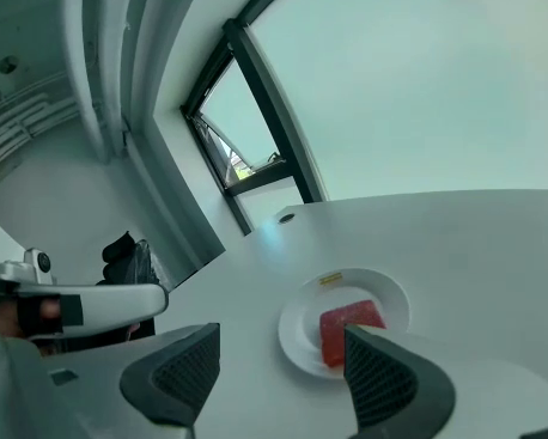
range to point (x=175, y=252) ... 85.4 inches
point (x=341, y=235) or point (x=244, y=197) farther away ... point (x=244, y=197)
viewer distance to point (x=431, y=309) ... 5.5 inches
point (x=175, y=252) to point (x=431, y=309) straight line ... 99.1 inches
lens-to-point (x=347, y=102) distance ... 26.4 inches
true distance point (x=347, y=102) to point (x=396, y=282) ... 30.3 inches
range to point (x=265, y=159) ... 52.3 inches
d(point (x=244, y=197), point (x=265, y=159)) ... 16.2 inches
